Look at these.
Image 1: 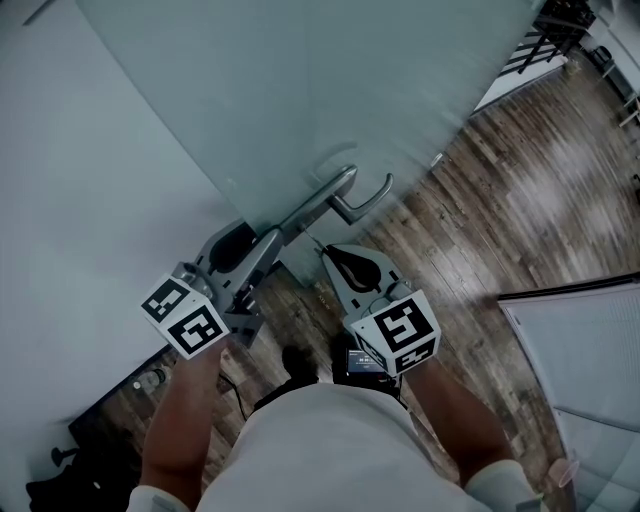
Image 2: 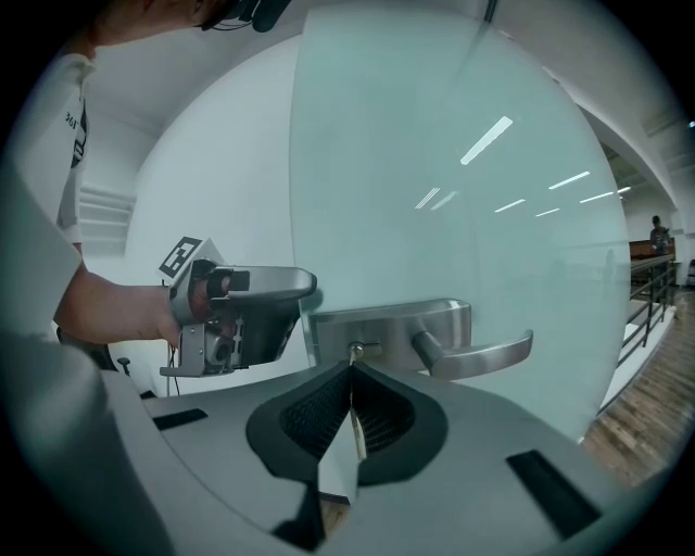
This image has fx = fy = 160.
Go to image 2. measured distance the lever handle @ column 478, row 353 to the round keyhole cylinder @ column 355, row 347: 106 mm
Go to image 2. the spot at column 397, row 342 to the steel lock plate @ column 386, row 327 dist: 19 mm
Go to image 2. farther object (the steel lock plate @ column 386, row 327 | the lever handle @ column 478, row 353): the steel lock plate
